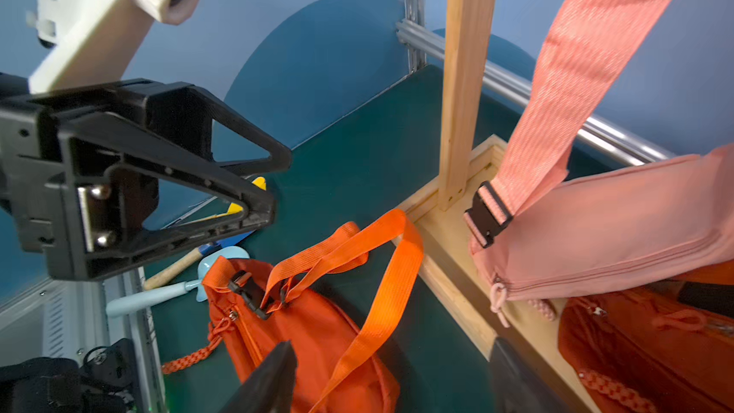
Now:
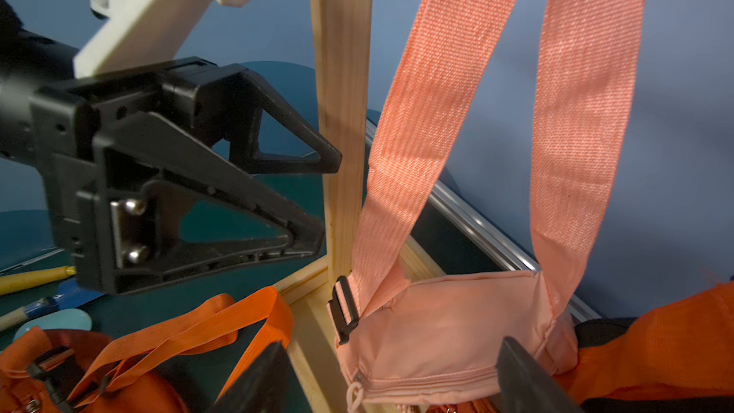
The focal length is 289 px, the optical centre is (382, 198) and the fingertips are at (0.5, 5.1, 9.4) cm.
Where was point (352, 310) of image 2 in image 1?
[504, 210]
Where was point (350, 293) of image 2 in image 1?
[498, 195]
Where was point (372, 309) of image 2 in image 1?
[524, 207]
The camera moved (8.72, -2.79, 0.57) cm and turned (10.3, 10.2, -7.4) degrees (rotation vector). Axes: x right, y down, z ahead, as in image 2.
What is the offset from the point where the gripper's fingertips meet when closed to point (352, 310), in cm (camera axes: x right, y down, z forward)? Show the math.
Same point in image 1: (504, 210)
Lens distortion: small
Corrected for the turn = (504, 210) rotated by (-10.3, -10.2, 7.4) degrees = (444, 273)
Parallax in x = 444 - 352 = 92 px
Pixels from centre = 444 - 382 = 62 px
Depth = (focal length * move right - pixels from centre * move ahead) / parallax = (289 * 8.72 - 62 * 0.57) / 92 = (2520.08 - 35.34) / 92 = 2484.74 / 92 = 27.0 cm
Right of the camera: about -2.8 cm
Down from the camera: about 9.8 cm
Offset = (right, down, depth) - fingertips = (-2.8, 9.8, 27.0) - (0.5, 5.1, 9.4) = (-3.3, 4.7, 17.6) cm
Between the fingers? no
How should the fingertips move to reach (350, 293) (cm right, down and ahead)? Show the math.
Same point in image 1: (498, 195)
Lens distortion: small
Corrected for the turn = (498, 195) rotated by (-10.3, -10.2, 7.4) degrees = (439, 258)
Parallax in x = 439 - 350 = 89 px
Pixels from centre = 439 - 382 = 57 px
Depth = (focal length * move right - pixels from centre * move ahead) / parallax = (289 * 8.72 - 57 * 0.57) / 89 = (2520.08 - 32.49) / 89 = 2487.59 / 89 = 28.0 cm
Right of the camera: about -3.1 cm
Down from the camera: about 8.6 cm
Offset = (right, down, depth) - fingertips = (-3.1, 8.6, 28.0) - (0.5, 5.1, 9.4) = (-3.6, 3.5, 18.6) cm
Between the fingers? no
